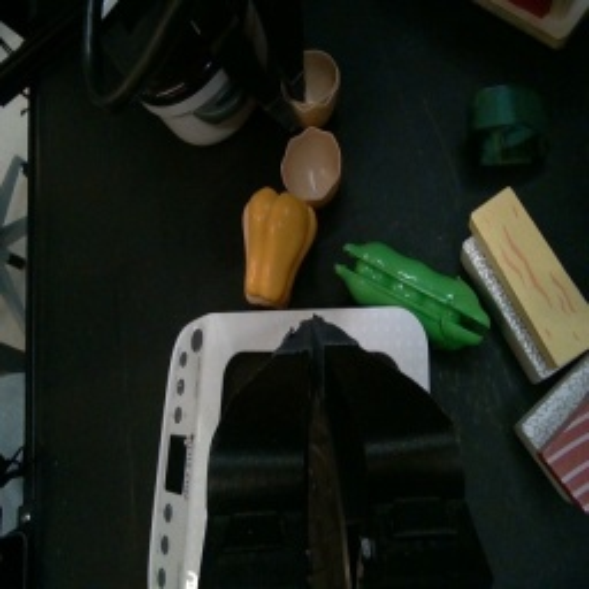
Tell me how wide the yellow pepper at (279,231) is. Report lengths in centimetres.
Approximately 4.0 centimetres

